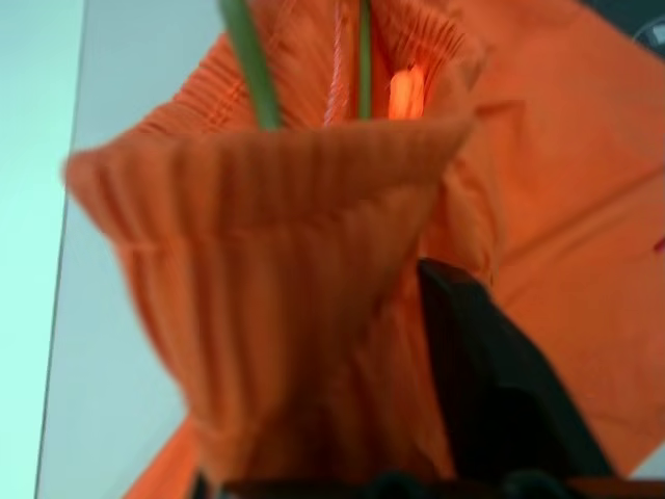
Question: how far away is pixel (x=576, y=231) from the camera in this shot
Round it. Reply in plain English.
Answer: Somewhere near 8 inches.

Question: how far away is pixel (x=589, y=21) from the camera in this shot
Round it. Reply in plain English.
Answer: Somewhere near 9 inches.

Question: how far away is pixel (x=42, y=128) from the camera in this shot
Round it. Reply in plain English.
Answer: Somewhere near 14 inches.

Question: how far away is pixel (x=95, y=393) from the camera in this shot
Round it. Reply in plain English.
Answer: Somewhere near 9 inches.

Question: how far away is pixel (x=77, y=281) from the camera in this shot
Round it. Reply in plain English.
Answer: Somewhere near 11 inches.

Question: how far away is pixel (x=656, y=286) from the camera in this shot
Round it. Reply in plain English.
Answer: Somewhere near 7 inches.

Question: What's the distance from my viewpoint to pixel (x=534, y=234)? Round it. Reply in plain English.
Answer: Depth: 8 inches.

